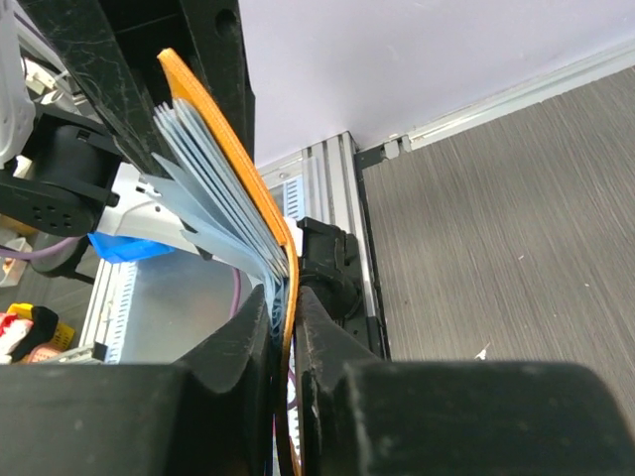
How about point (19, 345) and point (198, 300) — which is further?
point (19, 345)

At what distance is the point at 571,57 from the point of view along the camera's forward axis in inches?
25.30

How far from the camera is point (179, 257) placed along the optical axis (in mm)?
782

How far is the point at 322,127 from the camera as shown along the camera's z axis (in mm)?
737

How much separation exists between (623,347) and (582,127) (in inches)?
10.87

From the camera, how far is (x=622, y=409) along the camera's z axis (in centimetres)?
39.0

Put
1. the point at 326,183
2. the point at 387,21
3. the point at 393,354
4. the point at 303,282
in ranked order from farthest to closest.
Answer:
the point at 326,183 → the point at 387,21 → the point at 393,354 → the point at 303,282

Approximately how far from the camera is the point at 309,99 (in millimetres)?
688

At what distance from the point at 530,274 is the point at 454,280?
0.080 metres

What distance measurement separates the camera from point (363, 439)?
0.034m

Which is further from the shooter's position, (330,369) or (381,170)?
(381,170)

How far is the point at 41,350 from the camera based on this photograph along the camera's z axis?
6.286 feet

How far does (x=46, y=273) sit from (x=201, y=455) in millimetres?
1609

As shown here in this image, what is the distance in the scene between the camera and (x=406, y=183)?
2.058 feet

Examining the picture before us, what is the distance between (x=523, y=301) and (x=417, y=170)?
0.242 metres

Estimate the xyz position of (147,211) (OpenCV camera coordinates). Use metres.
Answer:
(-0.149, -0.023, 0.368)

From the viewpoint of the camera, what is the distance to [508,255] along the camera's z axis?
1.666 feet

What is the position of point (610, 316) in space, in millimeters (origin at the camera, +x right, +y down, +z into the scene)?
(284, 77, 430)

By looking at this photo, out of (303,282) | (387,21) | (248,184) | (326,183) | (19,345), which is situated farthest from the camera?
(19,345)

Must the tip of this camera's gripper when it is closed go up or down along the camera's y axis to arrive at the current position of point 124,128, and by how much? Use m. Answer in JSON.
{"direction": "up", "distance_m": 0.059}

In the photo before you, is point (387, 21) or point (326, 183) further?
point (326, 183)

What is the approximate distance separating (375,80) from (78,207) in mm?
484

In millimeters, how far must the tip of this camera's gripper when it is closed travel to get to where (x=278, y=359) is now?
44

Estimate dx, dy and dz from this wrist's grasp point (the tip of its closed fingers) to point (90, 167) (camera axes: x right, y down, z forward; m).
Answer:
(-0.180, -0.080, 0.203)

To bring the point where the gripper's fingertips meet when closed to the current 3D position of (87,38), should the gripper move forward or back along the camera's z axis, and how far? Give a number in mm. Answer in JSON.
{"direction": "back", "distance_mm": 20}

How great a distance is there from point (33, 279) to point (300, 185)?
2.652 m

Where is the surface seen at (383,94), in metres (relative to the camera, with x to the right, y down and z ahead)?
(0.103, -0.226, 0.686)
